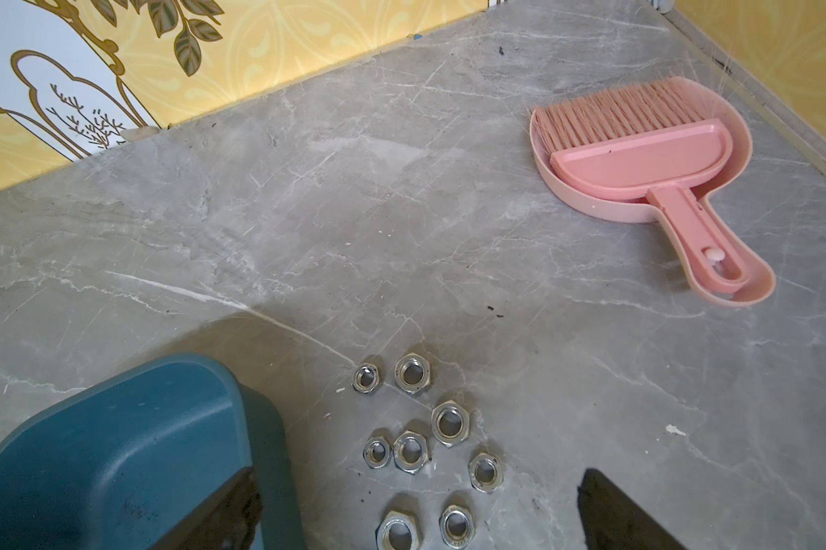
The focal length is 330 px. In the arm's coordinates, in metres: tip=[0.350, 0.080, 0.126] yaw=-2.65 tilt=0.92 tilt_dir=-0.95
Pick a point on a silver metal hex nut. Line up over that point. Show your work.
Silver metal hex nut: at (457, 525)
Spot straight below the gripper: (446, 475)
Gap right in the picture ≈ 0.005 m
Gap up in the picture ≈ -0.024 m
Picture right, in the arm's axes = (cos(yaw), sin(yaw)) = (cos(-2.65), sin(-2.65)) = (-0.882, -0.472)
Picture up, in the arm's axes = (-sin(yaw), cos(yaw)) = (0.472, -0.882)
Move = gap right × picture right + gap up × picture up = 0.005 × (-0.882, -0.472) + (-0.024) × (0.472, -0.882) = (-0.016, 0.019) m
Goal = tip + move = (0.350, 0.080) + (-0.016, 0.019) = (0.334, 0.099) m
Distance to move = √((-0.016)² + 0.019²) = 0.025 m
Lined up to begin with (within 0.02 m)? 0.025 ≥ 0.02, so no
